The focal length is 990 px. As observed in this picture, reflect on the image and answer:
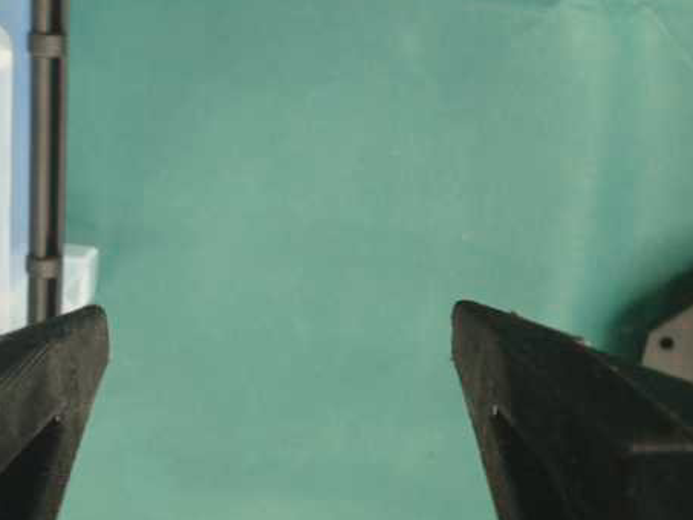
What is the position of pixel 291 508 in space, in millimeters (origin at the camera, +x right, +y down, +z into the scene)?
(-23, 103, 409)

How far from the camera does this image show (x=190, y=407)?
0.395 metres

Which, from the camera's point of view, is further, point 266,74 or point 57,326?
point 266,74

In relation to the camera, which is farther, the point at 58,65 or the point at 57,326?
the point at 58,65

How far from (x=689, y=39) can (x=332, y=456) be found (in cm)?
20.3

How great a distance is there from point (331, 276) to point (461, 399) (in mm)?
72

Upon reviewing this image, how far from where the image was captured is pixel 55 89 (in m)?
0.253

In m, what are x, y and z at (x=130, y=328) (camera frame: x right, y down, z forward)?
(-0.084, 0.027, 0.383)

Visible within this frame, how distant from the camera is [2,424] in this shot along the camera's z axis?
0.115 meters

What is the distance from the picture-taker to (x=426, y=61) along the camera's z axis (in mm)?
349

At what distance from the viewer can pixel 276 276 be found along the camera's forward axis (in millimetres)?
376

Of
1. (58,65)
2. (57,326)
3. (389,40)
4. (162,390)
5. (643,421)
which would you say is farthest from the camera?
(162,390)

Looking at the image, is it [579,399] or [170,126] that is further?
[170,126]

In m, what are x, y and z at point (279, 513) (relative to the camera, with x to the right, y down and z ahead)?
(-0.028, 0.105, 0.410)

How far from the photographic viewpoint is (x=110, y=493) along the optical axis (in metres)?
0.408

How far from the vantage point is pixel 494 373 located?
14.0cm

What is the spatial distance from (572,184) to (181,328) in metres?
0.156

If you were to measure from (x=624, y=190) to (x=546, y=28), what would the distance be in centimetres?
6.5

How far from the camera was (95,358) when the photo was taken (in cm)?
16.0

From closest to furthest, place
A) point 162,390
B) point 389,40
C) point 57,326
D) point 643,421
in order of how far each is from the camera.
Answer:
1. point 643,421
2. point 57,326
3. point 389,40
4. point 162,390

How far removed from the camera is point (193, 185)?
0.364 meters

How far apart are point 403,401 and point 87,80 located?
0.559 ft

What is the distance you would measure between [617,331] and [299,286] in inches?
4.76
